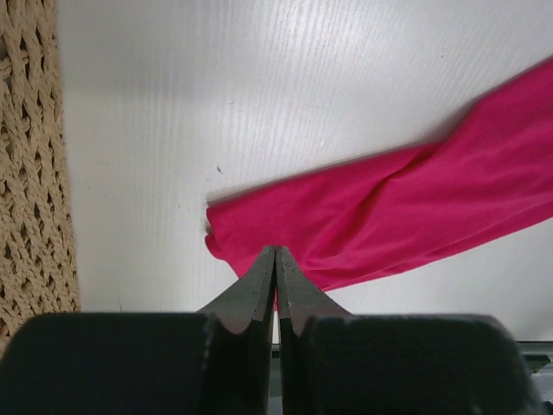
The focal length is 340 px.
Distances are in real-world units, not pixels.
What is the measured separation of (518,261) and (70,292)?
0.492 m

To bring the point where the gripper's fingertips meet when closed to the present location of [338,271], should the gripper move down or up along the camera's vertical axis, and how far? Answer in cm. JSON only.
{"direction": "down", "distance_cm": 4.3}

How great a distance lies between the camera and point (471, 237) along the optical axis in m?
0.351

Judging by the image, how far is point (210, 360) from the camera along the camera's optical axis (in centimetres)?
3.4

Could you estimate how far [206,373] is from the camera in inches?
1.28

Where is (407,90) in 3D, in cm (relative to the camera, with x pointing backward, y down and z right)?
(-24.5, -8.9, 9.4)

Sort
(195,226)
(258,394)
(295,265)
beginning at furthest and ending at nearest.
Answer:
(195,226) > (295,265) > (258,394)

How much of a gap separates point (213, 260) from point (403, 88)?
0.229 metres

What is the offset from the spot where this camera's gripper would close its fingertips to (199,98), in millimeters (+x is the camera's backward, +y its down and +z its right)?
(-81, -95, -52)

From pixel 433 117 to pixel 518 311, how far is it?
0.397 m

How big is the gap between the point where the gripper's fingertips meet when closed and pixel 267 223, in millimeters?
154

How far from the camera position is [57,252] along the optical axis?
25.9 centimetres

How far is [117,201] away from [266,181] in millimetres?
124

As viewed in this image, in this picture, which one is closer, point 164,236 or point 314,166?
point 314,166

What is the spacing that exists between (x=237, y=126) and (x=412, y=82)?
0.130 m

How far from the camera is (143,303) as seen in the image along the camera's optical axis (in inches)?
14.59

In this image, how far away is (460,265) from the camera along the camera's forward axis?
397mm

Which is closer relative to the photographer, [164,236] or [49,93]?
[49,93]

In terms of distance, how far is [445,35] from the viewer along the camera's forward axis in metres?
0.223

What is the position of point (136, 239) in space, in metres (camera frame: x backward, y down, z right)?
(-0.308, 0.025, -0.129)

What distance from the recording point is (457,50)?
0.230 meters

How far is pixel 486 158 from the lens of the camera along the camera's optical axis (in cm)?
28.3

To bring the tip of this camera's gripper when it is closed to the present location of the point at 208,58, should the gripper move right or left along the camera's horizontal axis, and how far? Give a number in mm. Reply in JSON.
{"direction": "left", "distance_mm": 42}

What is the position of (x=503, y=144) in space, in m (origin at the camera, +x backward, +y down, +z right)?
(-0.278, -0.057, 0.187)

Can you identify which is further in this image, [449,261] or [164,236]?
[449,261]

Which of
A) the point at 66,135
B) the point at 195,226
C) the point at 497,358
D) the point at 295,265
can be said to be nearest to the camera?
the point at 497,358

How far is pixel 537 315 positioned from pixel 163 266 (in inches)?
21.53
